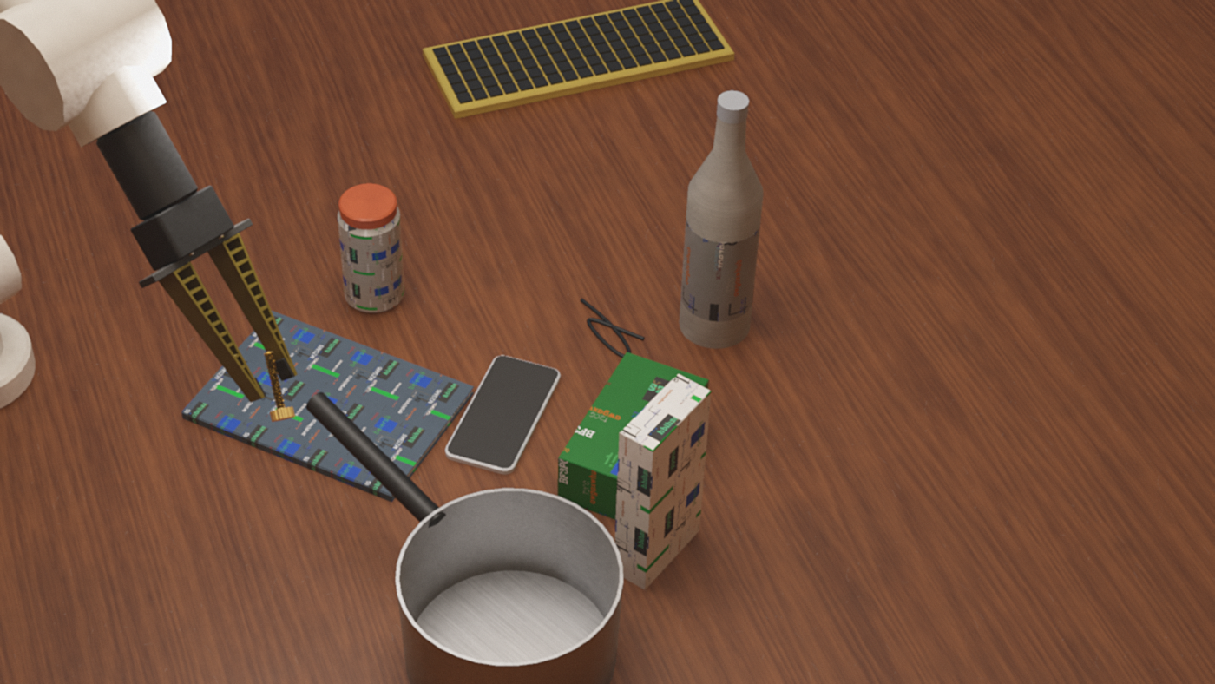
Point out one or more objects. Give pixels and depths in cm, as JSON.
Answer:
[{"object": "pot", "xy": [496, 580], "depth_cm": 198.5}]

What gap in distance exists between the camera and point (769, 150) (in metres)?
2.457

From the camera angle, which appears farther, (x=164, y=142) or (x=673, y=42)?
(x=673, y=42)

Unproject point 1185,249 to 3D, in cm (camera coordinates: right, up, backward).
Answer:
(64.6, 10.3, -235.1)

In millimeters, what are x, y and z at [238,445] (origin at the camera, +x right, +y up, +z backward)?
(-370, -104, -2105)

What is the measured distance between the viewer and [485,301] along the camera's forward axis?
2.263 m

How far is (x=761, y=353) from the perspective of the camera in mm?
2216

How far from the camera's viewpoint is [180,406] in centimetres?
214.1

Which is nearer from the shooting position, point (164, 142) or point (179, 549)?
point (164, 142)

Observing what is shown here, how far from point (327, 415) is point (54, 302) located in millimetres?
460

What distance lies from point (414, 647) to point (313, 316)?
0.523 meters

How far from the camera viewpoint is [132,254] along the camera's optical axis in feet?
7.553

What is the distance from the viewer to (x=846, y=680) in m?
1.917

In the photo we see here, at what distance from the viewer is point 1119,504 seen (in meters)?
2.077

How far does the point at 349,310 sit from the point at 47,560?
0.433m

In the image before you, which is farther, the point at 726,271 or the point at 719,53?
the point at 719,53

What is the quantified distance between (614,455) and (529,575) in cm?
14.1

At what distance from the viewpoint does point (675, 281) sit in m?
2.293
